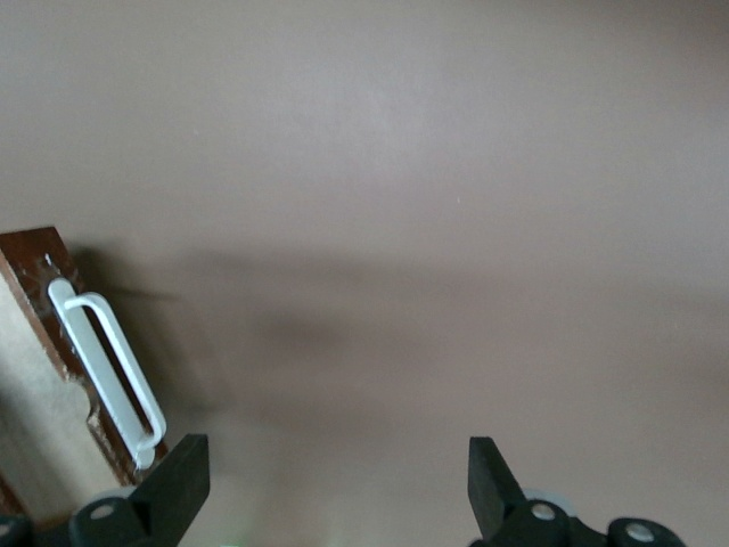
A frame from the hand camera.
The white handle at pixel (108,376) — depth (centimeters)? 43 cm
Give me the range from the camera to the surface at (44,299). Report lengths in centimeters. 41 cm
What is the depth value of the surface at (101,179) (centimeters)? 54 cm
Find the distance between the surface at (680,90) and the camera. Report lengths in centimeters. 52 cm
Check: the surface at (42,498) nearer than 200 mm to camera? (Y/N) N
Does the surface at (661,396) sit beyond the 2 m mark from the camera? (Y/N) N
